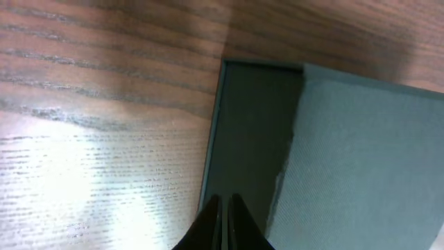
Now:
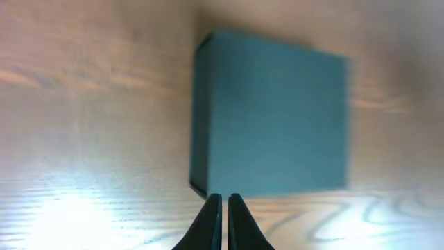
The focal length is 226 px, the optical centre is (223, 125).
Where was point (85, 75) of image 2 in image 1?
[29, 101]
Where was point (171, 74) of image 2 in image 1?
[208, 88]
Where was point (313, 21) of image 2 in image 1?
out of view
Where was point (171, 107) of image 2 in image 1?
[203, 148]
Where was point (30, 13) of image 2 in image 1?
out of view
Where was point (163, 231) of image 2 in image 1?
out of view
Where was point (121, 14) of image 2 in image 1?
out of view
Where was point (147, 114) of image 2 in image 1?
[162, 164]
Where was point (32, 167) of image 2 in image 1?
out of view
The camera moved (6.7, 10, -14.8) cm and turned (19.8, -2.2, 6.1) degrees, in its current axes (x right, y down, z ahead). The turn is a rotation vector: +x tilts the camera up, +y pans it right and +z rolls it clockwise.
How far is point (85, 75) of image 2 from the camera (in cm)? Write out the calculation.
Same point in image 1: (29, 101)
Lens distortion: small
With the camera's turn undone = (29, 101) rotated by (-19.8, 2.2, -6.1) degrees = (39, 200)
Parallax in y = 200 - 75 = 125 px
Pixels from centre = 200 - 125 = 75 px
Depth = (focal length × move down - pixels from centre × move ahead) / parallax = (226 × 10 - 75 × (-14.8)) / 125 = (2260 - (-1110)) / 125 = 3370 / 125 = 27.0 cm
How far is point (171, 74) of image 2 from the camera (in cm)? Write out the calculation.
Same point in image 1: (208, 88)
Lens distortion: small
With the camera's turn undone = (208, 88) rotated by (-19.8, 2.2, -6.1) degrees = (217, 168)
Parallax in y = 168 - 74 = 94 px
Pixels from centre = 168 - 125 = 43 px
Depth = (focal length × move down - pixels from centre × move ahead) / parallax = (226 × 10 - 43 × (-14.8)) / 94 = (2260 - (-636.4)) / 94 = 2896.4 / 94 = 30.8 cm
